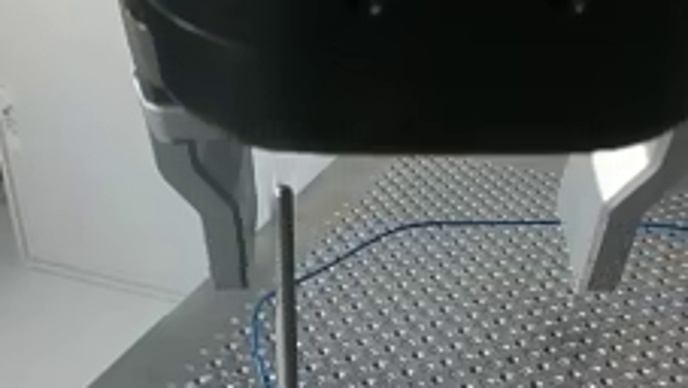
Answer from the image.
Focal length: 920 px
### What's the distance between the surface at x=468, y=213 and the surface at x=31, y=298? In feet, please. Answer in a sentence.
The vector from the surface at x=468, y=213 to the surface at x=31, y=298 has a length of 4.4 feet.

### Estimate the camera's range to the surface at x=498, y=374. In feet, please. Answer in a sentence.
In camera coordinates, the surface at x=498, y=374 has a depth of 1.9 feet.

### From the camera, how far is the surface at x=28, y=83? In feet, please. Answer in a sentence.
Relative to the camera, the surface at x=28, y=83 sits at a depth of 5.9 feet.

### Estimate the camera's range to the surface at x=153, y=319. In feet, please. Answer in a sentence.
The surface at x=153, y=319 appears at a camera distance of 6.0 feet.

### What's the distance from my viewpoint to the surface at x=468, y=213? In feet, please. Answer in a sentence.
As far as I can tell, the surface at x=468, y=213 is 2.6 feet from the camera.

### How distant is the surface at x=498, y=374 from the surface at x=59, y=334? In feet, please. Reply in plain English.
Straight-line distance, the surface at x=59, y=334 to the surface at x=498, y=374: 4.5 feet.

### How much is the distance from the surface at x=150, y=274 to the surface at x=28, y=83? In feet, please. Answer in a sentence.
The 3D distance between the surface at x=150, y=274 and the surface at x=28, y=83 comes to 1.5 feet.

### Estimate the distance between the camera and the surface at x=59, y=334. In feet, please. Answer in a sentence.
The surface at x=59, y=334 lies at roughly 5.9 feet from the camera.

